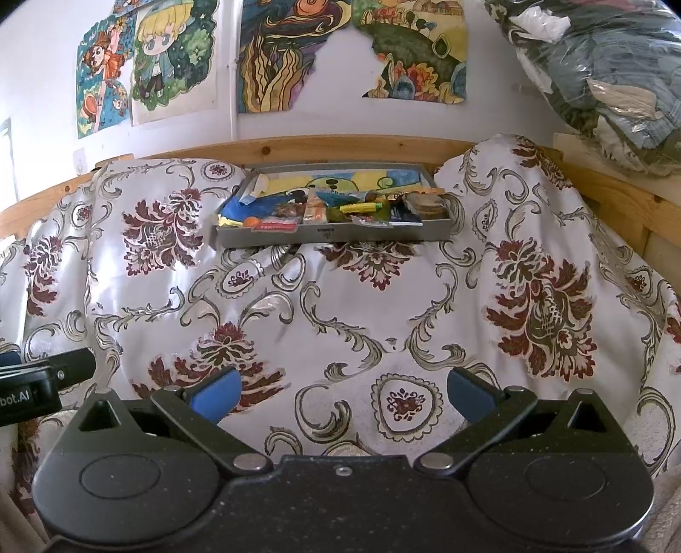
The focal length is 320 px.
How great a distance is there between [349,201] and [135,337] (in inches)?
13.72

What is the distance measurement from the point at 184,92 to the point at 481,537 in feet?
2.84

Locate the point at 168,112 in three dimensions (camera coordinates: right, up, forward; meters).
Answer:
(-0.437, 0.450, 0.610)

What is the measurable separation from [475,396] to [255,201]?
1.798 ft

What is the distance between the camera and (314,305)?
15.63 inches

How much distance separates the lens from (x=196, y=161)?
54.6cm

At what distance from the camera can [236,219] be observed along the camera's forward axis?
19.47 inches

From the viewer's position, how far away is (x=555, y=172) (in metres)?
0.42

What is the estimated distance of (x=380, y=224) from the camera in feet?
1.32

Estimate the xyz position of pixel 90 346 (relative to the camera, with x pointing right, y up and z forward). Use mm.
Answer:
(-312, -65, 294)

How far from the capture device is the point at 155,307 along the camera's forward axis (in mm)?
372

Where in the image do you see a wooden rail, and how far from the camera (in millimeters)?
(340,146), 606 millimeters

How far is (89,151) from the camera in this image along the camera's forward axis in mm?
640

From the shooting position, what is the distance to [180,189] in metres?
0.49

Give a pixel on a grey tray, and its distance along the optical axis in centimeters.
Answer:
(332, 236), 45.0 centimeters

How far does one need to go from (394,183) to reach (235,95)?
424 millimetres

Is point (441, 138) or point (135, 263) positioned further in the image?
point (441, 138)

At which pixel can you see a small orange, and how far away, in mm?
(251, 221), 453 mm

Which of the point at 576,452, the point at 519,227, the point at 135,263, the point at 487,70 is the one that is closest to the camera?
the point at 576,452

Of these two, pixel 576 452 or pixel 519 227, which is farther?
pixel 519 227
